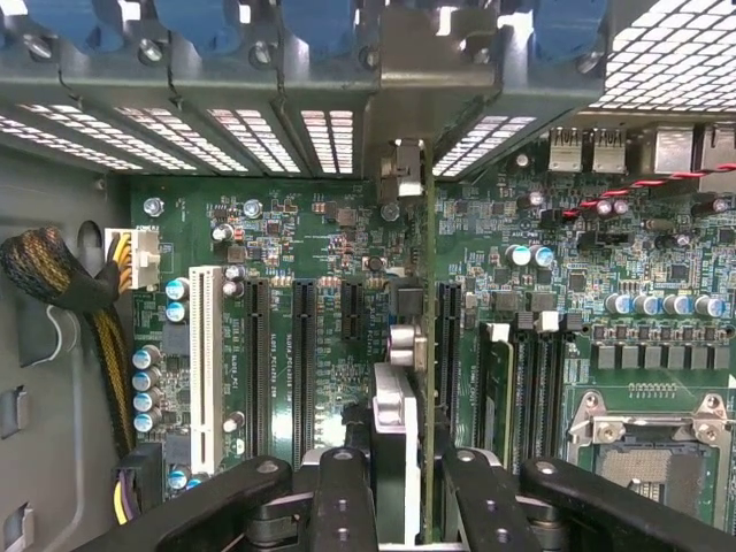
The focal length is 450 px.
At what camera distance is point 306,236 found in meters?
0.195

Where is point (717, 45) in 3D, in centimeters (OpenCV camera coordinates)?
(8.5, -5.7, 10.9)

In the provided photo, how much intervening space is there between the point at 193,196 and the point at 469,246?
0.395 ft

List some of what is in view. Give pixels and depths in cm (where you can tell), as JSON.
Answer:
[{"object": "CPU socket", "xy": [651, 450], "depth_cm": 20.3}, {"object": "gpu", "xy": [393, 403]}, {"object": "green motherboard", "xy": [300, 242], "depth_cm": 19.5}]

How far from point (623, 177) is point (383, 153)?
113 millimetres

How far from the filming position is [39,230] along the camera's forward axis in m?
0.130

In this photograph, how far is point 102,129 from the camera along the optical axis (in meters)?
0.117

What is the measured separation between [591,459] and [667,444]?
35 millimetres

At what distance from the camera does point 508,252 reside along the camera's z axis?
0.638 feet

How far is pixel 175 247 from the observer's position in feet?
0.635

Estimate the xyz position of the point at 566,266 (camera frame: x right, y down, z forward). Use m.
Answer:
(0.088, -0.007, 0.198)

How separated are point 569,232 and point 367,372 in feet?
0.353

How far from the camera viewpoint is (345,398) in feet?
0.655

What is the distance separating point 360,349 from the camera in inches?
7.81

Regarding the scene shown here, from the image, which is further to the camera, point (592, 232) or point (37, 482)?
point (592, 232)

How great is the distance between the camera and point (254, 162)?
0.530 feet

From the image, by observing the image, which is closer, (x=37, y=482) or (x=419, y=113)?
(x=419, y=113)

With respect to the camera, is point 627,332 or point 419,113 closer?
point 419,113
